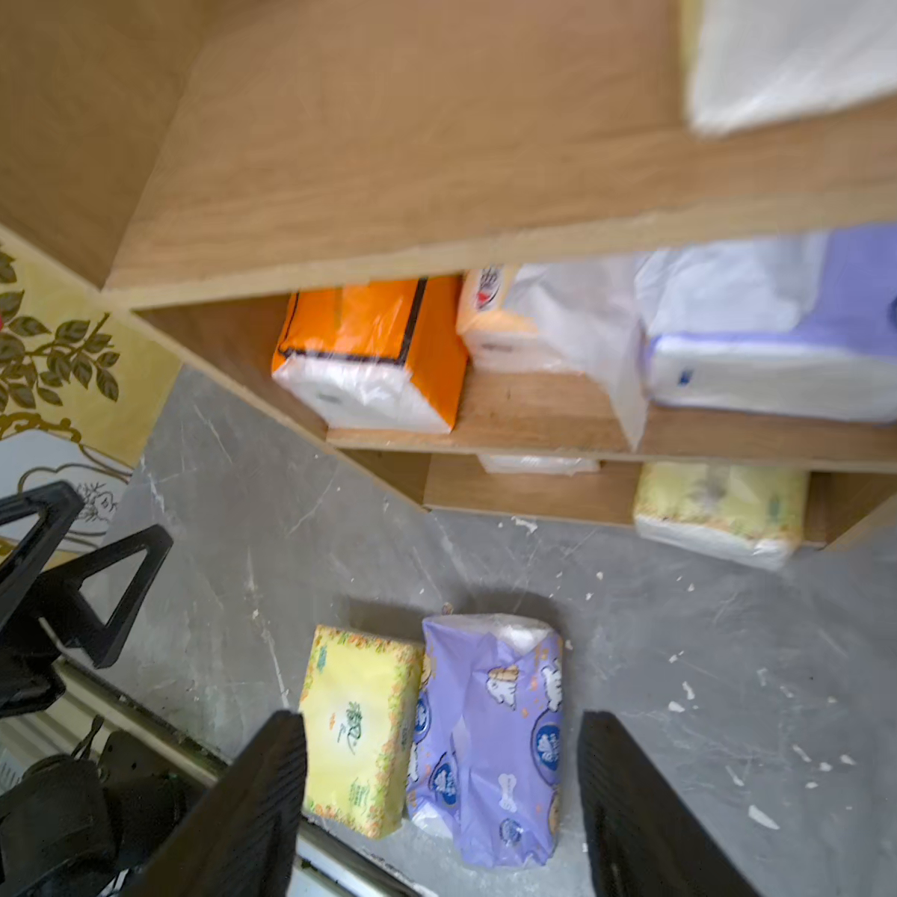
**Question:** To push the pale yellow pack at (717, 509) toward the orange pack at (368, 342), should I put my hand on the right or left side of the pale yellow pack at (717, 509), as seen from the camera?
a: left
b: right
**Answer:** b: right

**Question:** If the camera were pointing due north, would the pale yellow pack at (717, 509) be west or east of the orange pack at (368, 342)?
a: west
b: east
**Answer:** b: east

